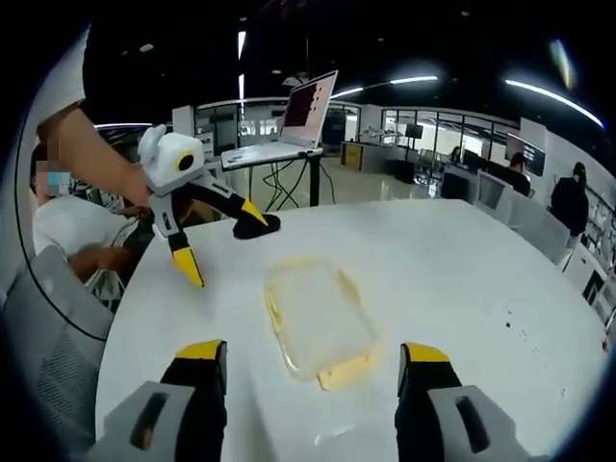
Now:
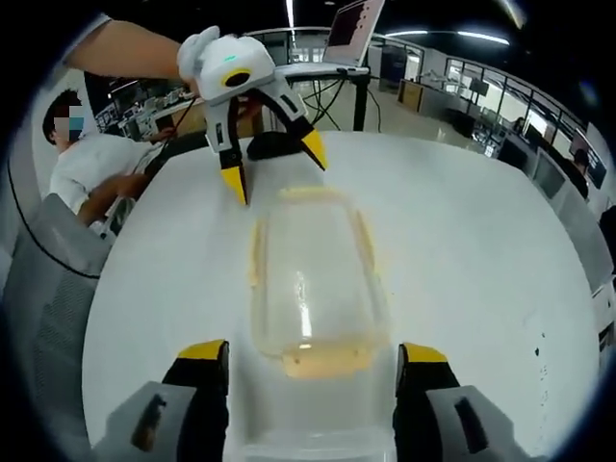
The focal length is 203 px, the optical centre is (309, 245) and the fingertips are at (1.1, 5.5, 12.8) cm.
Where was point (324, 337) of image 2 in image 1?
[340, 354]
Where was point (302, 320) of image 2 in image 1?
[320, 348]
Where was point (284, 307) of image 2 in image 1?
[303, 342]
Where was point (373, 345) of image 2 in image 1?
[377, 350]
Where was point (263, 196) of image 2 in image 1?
[259, 268]
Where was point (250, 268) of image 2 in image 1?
[272, 320]
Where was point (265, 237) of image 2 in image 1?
[276, 297]
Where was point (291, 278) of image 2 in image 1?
[302, 322]
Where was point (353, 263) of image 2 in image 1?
[344, 303]
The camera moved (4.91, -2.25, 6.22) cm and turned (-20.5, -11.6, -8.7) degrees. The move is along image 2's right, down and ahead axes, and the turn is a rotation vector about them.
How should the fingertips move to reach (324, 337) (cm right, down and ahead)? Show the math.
Match in image 1: (340, 354)
Lens distortion: too large to triangulate
Depth by eye ≈ 14.5 cm
Right of the camera ≈ 1.1 cm
Down from the camera ≈ 7.1 cm
Offset = (right, down, depth) - fingertips = (1.1, 7.1, 14.5) - (1.1, 5.5, 12.8) = (0.0, 1.6, 1.7) cm
Would the fingertips close on that exact spot? no
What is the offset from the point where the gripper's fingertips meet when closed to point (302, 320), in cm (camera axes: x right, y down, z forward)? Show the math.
Match in image 1: (320, 348)
Lens distortion: small
With the camera's turn undone = (320, 348) rotated by (20.5, 11.6, 8.7) degrees = (350, 273)
Parallax in x = 350 - 302 = 48 px
Pixels from centre = 350 - 309 = 41 px
Depth = (focal length * move right - pixels from centre * move ahead) / parallax = (203 * 4.91 - 41 * 6.22) / 48 = (996.73 - 255.02) / 48 = 741.71 / 48 = 15.5 cm
Right of the camera ≈ -0.6 cm
Down from the camera ≈ 6.0 cm
Offset = (right, down, depth) - fingertips = (-0.6, 6.0, 15.5) - (1.1, 5.5, 12.8) = (-1.7, 0.5, 2.7) cm
Would the fingertips close on that exact spot? no
